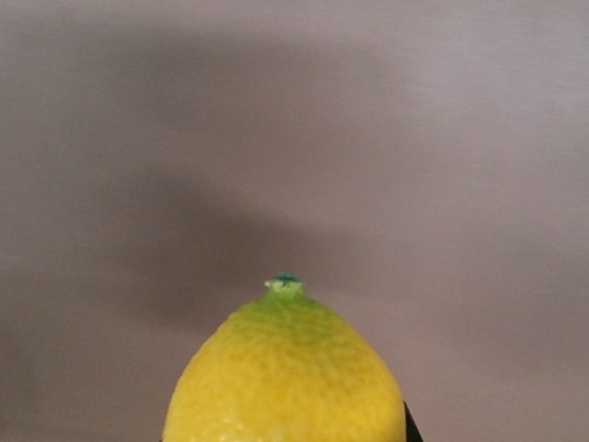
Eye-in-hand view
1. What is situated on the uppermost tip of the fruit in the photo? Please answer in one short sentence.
A small green stem end is on the tip of the fruit.
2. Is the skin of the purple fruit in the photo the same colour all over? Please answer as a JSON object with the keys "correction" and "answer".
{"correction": "The fruit is yellow, not purple.", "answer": "No, it turns green towards the tip."}
3. What depth would a depth sensor at the camera report for the lemon at pixel column 283, row 429 (cm)? No need to be exact. Don't use digits.
ten centimetres
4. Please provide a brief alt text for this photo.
Lemon against a plain greyish-brown background
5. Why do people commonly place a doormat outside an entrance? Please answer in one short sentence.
It allows people to wipe dirt from their shoes before entering.
